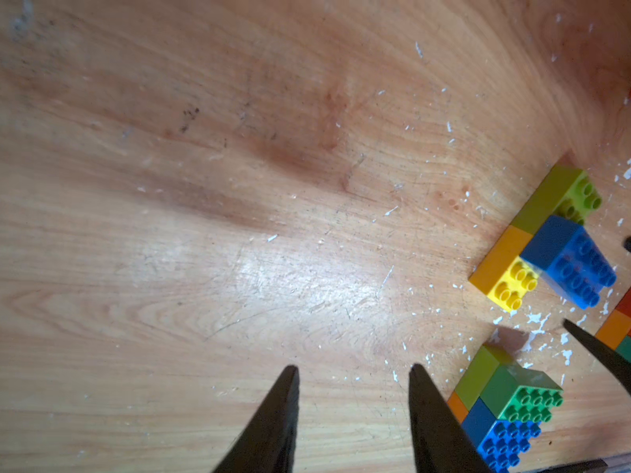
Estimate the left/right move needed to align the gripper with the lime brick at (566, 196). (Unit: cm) 13.6 centimeters right
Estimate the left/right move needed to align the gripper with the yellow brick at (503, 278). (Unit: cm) 10.0 centimeters right
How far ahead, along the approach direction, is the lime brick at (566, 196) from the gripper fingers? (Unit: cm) roughly 9.7 centimeters
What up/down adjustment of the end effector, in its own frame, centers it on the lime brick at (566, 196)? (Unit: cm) 3.0 centimeters up
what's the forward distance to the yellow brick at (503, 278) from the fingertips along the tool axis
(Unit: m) roughly 0.081 meters
